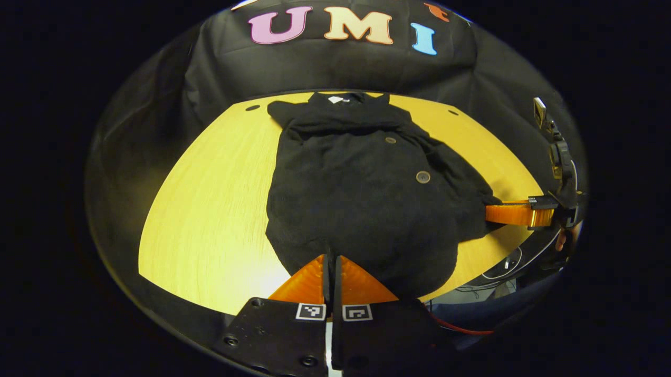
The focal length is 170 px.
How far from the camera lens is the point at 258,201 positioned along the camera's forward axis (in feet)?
0.642

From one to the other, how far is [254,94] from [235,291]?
0.889m

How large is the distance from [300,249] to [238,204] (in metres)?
0.111

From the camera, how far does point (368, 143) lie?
26.0 centimetres

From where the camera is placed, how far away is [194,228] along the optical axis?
159mm

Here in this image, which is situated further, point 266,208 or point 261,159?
point 261,159

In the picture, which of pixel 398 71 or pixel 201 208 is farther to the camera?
pixel 398 71

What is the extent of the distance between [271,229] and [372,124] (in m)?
0.251

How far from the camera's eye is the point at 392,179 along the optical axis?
0.204m

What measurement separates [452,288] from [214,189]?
0.349 m

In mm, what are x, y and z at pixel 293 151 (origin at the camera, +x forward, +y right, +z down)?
(245, -65, -64)

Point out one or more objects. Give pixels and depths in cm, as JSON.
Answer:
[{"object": "black buttoned garment", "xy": [362, 193], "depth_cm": 19.4}, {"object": "tabletop", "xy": [209, 209], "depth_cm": 18.1}]

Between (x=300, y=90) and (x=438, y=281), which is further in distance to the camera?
(x=300, y=90)

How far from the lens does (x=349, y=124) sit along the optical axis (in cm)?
27.3

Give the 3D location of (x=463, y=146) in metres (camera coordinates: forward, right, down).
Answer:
(0.309, 0.314, -0.117)

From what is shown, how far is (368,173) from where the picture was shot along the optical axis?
0.704 ft

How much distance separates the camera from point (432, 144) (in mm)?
242

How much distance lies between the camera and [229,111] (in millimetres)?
443
